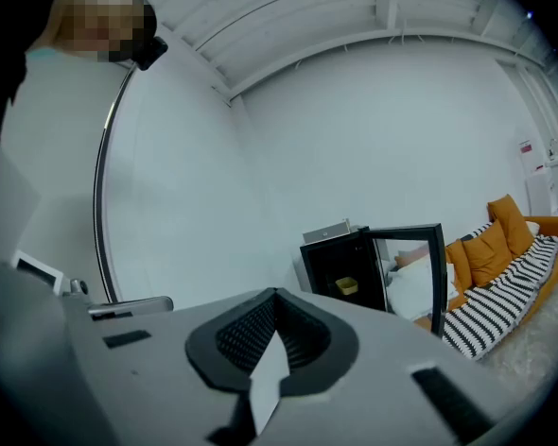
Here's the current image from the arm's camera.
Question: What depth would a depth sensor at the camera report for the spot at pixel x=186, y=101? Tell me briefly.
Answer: Approximately 28.8 inches.

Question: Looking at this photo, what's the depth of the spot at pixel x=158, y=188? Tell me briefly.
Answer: 18.8 inches, roughly.

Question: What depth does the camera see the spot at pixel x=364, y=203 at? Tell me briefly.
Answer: 36.6 inches.

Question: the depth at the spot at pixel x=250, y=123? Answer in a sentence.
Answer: The depth is 49.0 inches.

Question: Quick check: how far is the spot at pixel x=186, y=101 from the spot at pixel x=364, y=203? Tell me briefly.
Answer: 59.1 inches or so.

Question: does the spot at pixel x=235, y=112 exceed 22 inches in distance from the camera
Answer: yes

